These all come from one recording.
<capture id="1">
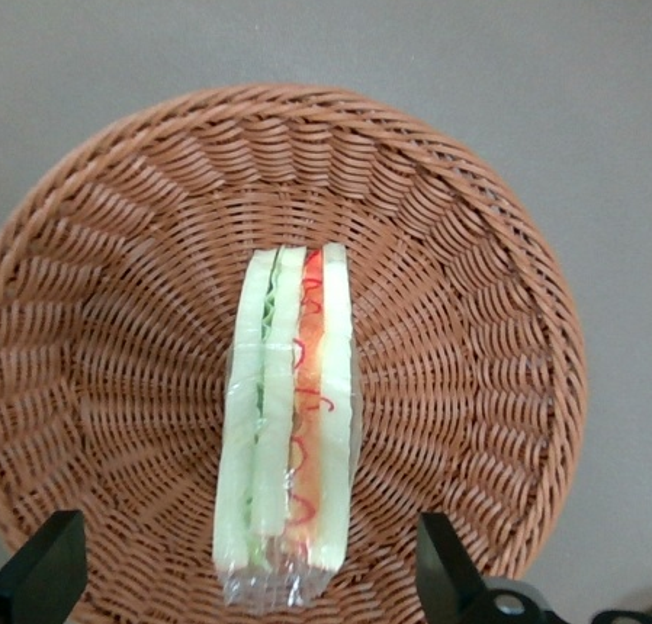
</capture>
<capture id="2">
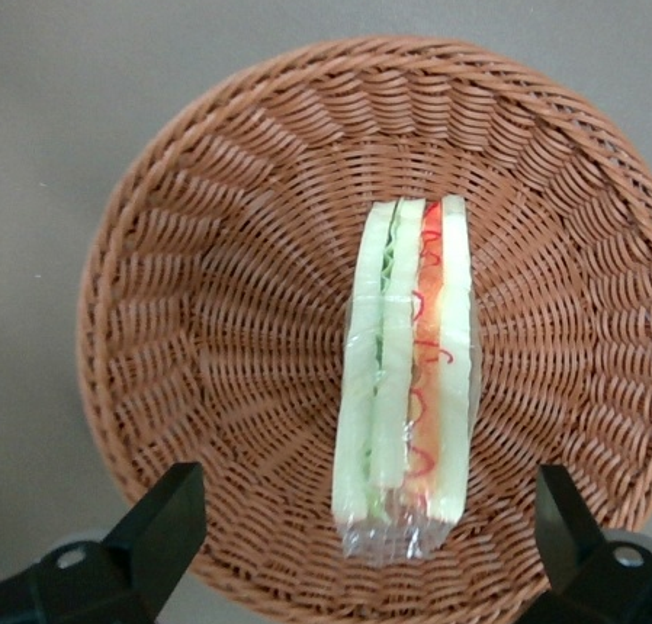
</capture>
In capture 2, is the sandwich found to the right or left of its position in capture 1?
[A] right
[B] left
A
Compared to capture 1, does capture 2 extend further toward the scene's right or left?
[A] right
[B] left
B
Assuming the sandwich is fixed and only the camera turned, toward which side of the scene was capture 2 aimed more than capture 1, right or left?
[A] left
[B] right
A
